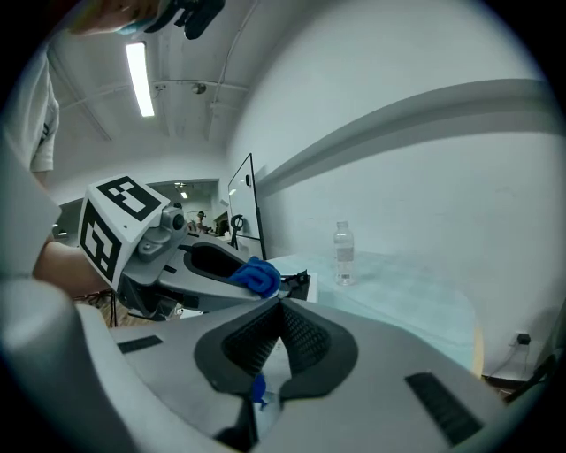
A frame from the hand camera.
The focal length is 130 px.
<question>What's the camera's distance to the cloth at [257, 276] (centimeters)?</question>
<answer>12.7 cm</answer>
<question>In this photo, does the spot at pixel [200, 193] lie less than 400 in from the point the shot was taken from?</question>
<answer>Yes</answer>
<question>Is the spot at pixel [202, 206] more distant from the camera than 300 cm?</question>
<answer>Yes</answer>
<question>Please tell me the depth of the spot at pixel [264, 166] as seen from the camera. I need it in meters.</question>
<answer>1.369 m</answer>
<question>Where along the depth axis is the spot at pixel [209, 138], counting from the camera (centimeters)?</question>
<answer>259.2 cm</answer>
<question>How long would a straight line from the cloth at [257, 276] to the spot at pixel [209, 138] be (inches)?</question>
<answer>148.3 in</answer>
